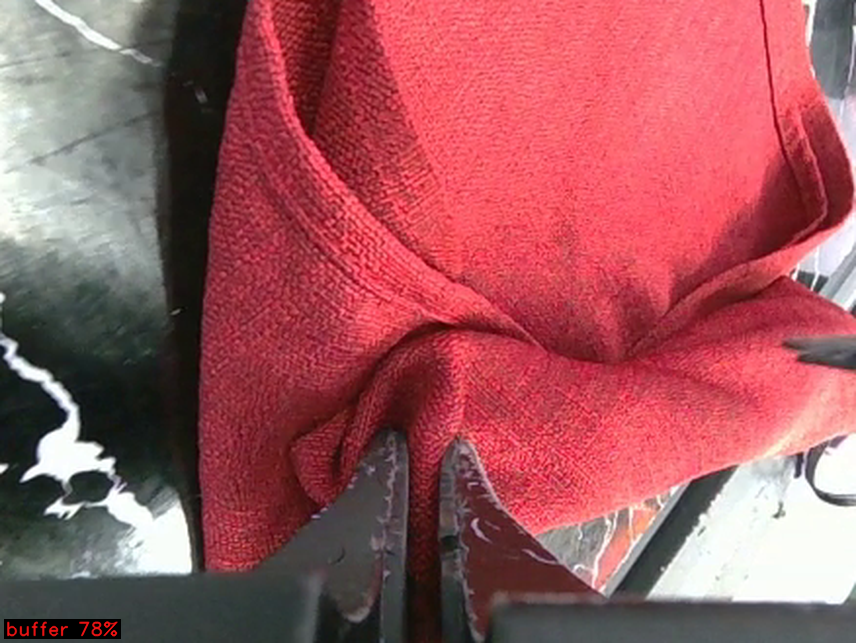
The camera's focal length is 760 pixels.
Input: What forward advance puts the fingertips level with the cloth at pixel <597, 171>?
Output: 7.3 cm along the approach axis.
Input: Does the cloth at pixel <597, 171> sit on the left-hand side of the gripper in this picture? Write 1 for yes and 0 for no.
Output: 0
